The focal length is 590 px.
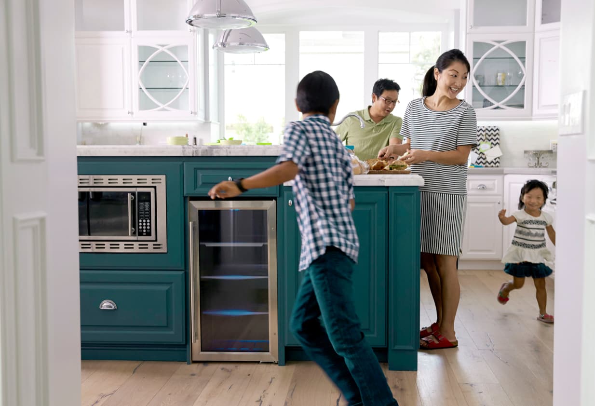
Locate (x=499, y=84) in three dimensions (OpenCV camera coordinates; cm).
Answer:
(181, -107, 529)

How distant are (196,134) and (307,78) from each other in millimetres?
3865

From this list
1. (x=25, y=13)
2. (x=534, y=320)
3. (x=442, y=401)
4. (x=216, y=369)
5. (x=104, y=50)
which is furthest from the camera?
(x=104, y=50)

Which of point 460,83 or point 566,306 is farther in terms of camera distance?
point 460,83

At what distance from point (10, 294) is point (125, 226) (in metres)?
1.43

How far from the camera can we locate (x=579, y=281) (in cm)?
154

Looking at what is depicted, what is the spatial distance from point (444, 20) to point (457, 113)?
3195 mm

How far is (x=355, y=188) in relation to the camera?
268cm

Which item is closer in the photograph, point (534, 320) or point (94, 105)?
point (534, 320)

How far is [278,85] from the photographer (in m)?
5.97

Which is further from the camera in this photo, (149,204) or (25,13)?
(149,204)

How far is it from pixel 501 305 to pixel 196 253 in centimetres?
219

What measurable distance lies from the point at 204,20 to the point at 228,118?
2904 millimetres

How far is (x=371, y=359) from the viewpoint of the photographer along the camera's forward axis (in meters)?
1.88

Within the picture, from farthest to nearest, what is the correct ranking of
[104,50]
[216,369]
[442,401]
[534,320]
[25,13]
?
1. [104,50]
2. [534,320]
3. [216,369]
4. [442,401]
5. [25,13]

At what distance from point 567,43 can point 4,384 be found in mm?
1680

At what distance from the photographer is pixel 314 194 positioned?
6.09ft

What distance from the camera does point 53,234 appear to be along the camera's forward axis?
1.60 metres

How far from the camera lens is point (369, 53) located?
5.87m

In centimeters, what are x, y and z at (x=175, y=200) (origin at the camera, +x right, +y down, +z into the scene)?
(-58, -1, 279)

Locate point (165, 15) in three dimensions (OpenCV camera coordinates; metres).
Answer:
(-1.20, -1.70, 5.36)

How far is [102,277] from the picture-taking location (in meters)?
2.82

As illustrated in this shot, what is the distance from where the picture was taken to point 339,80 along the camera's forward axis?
592 cm
